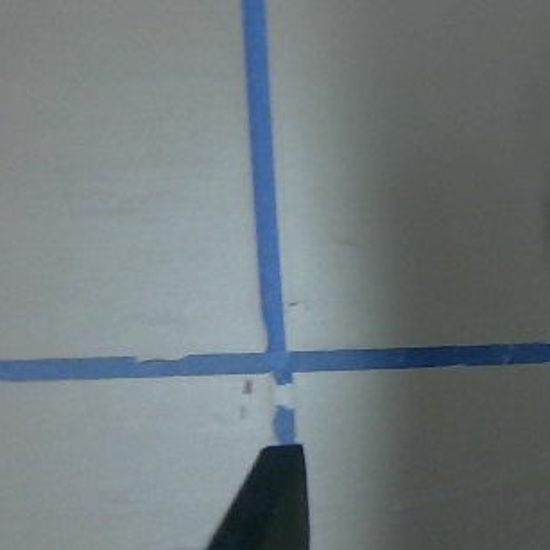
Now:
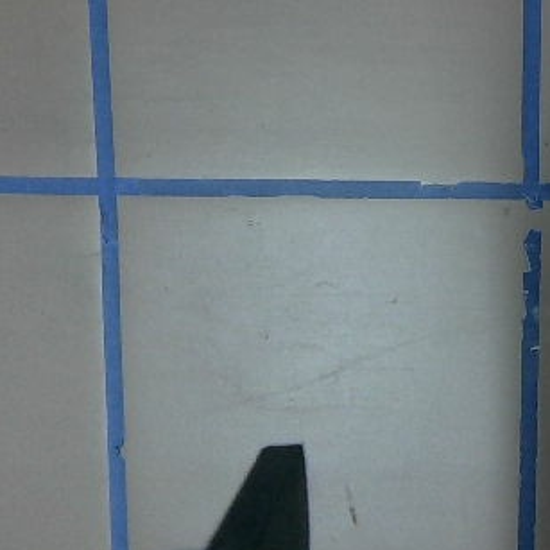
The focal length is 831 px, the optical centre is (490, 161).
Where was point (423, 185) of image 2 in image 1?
[141, 361]
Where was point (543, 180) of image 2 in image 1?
[291, 348]
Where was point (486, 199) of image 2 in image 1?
[222, 375]
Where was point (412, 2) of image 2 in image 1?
[111, 140]
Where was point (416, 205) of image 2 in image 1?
[135, 385]
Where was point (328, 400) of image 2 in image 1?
out of view
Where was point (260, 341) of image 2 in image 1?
out of view
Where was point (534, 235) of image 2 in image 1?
[286, 413]
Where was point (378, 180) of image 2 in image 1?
[85, 357]
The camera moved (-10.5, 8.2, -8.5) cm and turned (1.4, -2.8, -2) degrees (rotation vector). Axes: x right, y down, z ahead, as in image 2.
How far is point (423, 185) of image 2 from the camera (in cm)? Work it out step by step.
Match in image 1: (141, 361)
Lens distortion: small
Corrected for the turn = (141, 361) rotated by (-1.4, 2.8, 2) degrees = (179, 367)
Disparity in x = 179 - 423 = -244 px
Pixels from centre = 179 - 490 = -311 px
Depth = (focal length × move right - pixels from centre × move ahead) / disparity = (831 × (-10.5) - (-311) × (-8.5)) / (-244) = (-8725.5 - 2643.5) / (-244) = -11369 / (-244) = 46.6 cm
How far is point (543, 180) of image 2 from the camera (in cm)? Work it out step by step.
Match in image 1: (291, 348)
Lens distortion: small
Corrected for the turn = (291, 348) rotated by (-1.4, 2.8, 2) degrees = (326, 361)
Disparity in x = 326 - 543 = -217 px
Pixels from centre = 326 - 490 = -164 px
Depth = (focal length × move right - pixels from centre × move ahead) / disparity = (831 × (-10.5) - (-164) × (-8.5)) / (-217) = (-8725.5 - 1394) / (-217) = -10119.5 / (-217) = 46.6 cm
